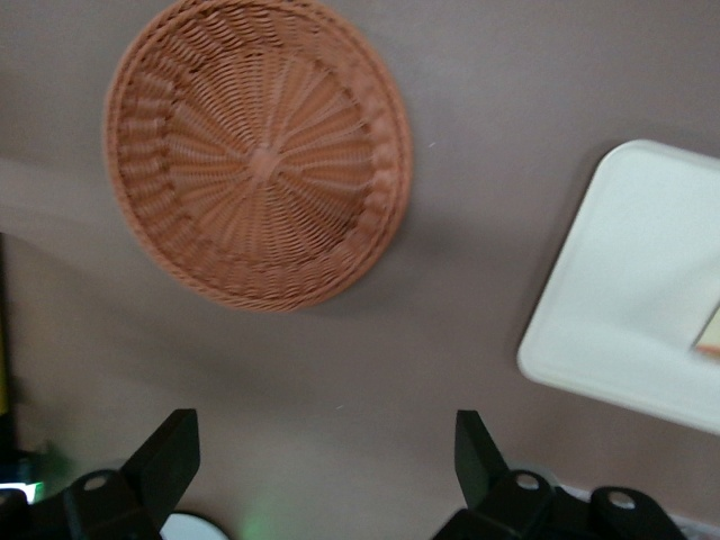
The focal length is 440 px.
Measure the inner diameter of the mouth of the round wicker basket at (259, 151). 273 millimeters
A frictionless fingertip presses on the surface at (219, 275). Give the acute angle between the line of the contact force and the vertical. 60°
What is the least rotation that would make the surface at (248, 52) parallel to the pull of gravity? 89°
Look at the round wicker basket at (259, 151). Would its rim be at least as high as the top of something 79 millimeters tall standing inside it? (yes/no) no
